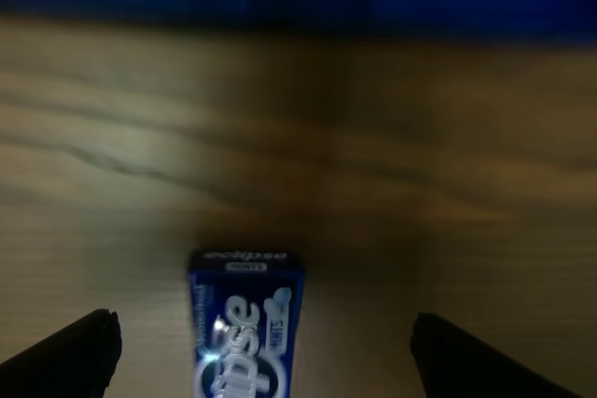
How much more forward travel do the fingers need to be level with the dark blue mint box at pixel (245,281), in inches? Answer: 1.1 inches
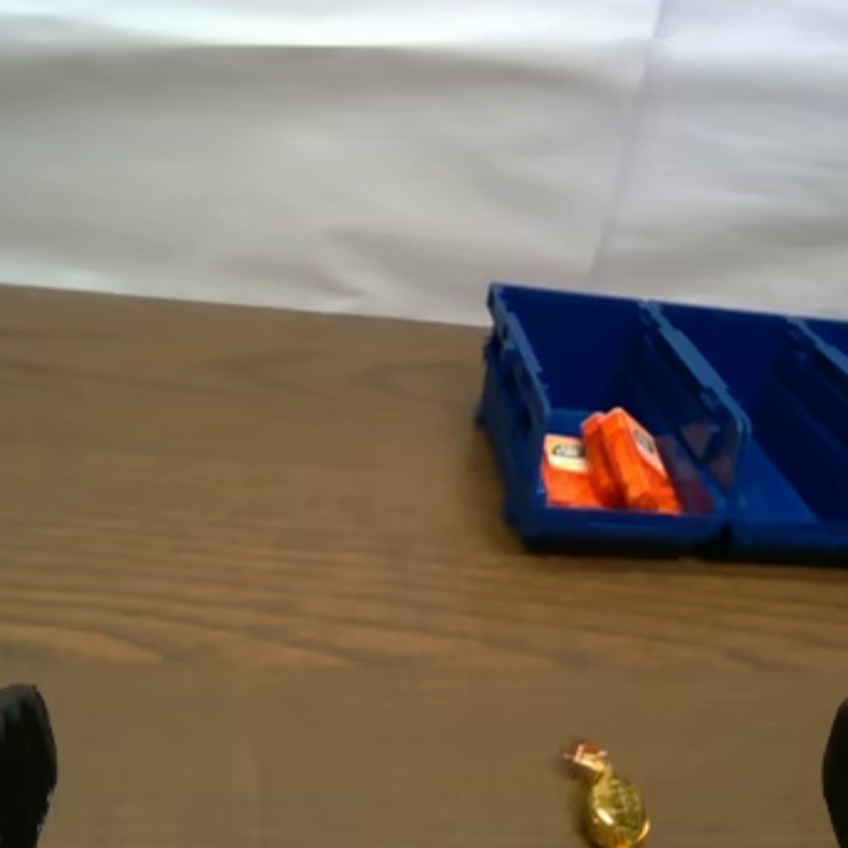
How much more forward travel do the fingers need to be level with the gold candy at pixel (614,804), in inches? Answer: 4.8 inches
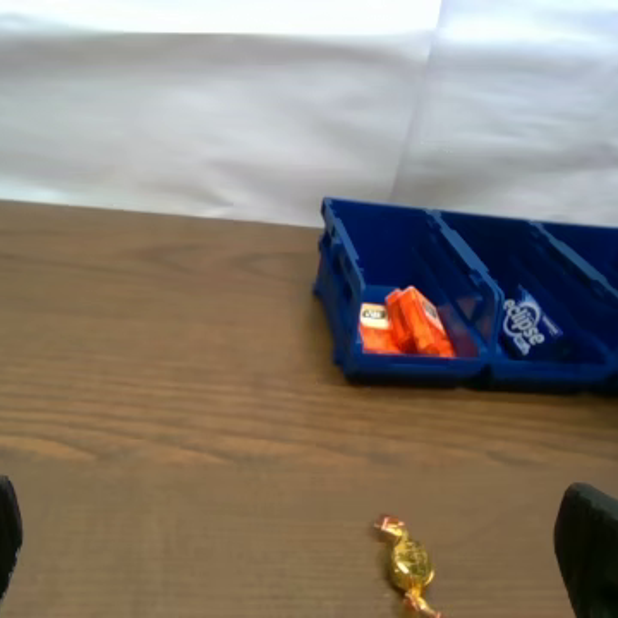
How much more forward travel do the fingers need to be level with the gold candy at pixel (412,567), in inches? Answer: 4.7 inches
